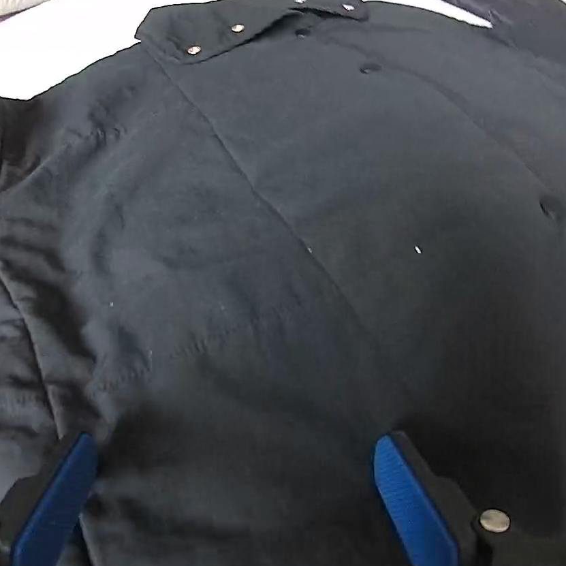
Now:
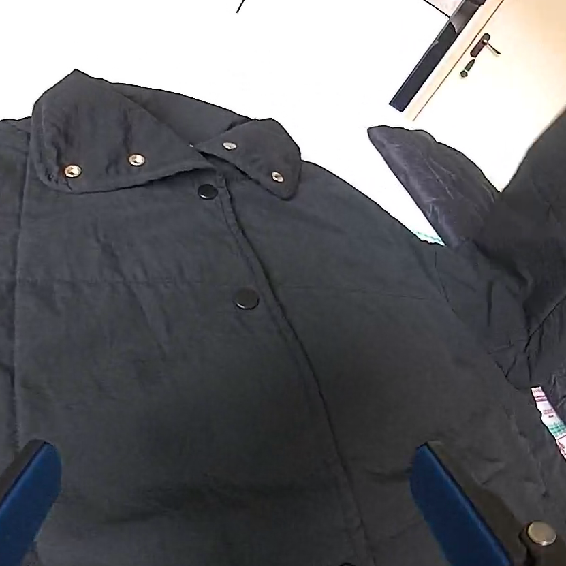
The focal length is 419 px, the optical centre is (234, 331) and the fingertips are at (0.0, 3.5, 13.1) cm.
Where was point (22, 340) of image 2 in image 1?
[217, 119]
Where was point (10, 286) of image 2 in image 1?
[189, 105]
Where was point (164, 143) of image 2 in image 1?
[251, 13]
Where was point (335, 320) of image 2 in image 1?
[447, 67]
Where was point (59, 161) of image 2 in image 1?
[180, 48]
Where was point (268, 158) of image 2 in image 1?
[335, 1]
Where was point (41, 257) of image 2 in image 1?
[203, 88]
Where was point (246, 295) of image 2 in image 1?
[369, 66]
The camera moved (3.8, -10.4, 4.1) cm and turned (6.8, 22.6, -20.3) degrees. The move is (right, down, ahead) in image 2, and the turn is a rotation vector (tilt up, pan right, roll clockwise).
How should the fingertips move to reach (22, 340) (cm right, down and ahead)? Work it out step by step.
In image 1: (217, 119)
Lens distortion: too large to triangulate
Depth: about 16.5 cm
Right of the camera: about -9.2 cm
Down from the camera: about 0.4 cm
Offset = (right, down, depth) - fingertips = (-9.2, 0.4, 16.5) - (0.0, 3.5, 13.1) = (-9.2, -3.1, 3.4) cm
Between the fingers? no
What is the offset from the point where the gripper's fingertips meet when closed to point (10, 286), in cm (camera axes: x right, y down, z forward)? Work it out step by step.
In image 1: (189, 105)
Lens distortion: too large to triangulate
Depth: about 18.1 cm
Right of the camera: about -10.8 cm
Down from the camera: about -2.2 cm
Offset = (right, down, depth) - fingertips = (-10.8, -2.2, 18.1) - (0.0, 3.5, 13.1) = (-10.8, -5.7, 5.0) cm
Between the fingers? no
